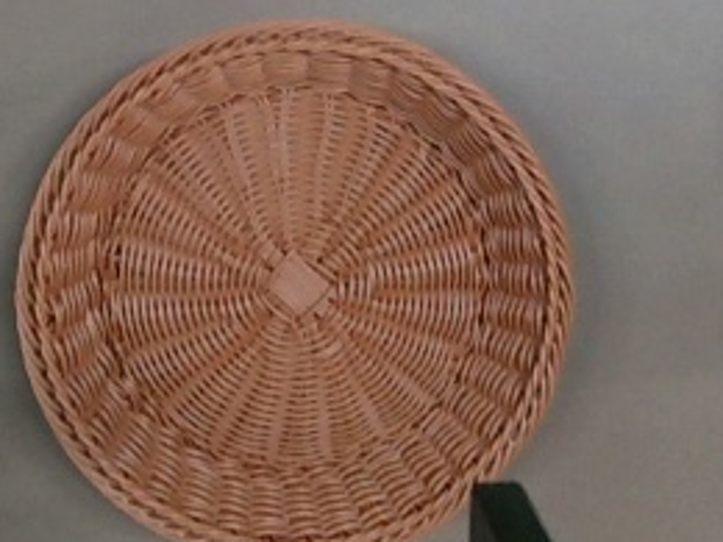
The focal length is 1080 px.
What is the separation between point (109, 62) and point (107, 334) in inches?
6.00

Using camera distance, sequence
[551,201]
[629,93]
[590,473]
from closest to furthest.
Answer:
[551,201], [629,93], [590,473]

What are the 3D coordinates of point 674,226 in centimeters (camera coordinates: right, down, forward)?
(18.5, -2.8, 65.1)

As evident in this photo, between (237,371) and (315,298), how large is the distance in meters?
0.06

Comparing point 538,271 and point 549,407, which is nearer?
point 538,271

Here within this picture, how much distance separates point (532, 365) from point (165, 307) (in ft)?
0.68

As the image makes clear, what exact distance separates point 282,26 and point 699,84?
0.838ft

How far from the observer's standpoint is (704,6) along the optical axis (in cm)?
62.2

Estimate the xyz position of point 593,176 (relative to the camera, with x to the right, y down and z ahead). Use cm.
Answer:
(13.5, -5.7, 63.7)

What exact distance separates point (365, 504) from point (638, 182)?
24.3cm

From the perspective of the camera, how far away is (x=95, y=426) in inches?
23.37

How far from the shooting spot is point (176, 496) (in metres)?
0.60

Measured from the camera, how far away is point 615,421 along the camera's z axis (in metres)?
0.67

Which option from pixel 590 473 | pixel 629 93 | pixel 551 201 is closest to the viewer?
pixel 551 201

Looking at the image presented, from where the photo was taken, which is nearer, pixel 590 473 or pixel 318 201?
pixel 318 201

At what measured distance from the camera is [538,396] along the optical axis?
1.978 ft

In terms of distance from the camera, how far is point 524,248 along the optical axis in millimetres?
600

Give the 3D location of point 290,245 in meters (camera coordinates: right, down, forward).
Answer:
(-0.040, -0.015, 0.609)

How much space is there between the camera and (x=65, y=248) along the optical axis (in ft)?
1.87

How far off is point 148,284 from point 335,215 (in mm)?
112

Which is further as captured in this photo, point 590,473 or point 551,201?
point 590,473

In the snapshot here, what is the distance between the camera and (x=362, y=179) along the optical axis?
60.5 cm

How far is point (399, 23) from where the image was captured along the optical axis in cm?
60.2
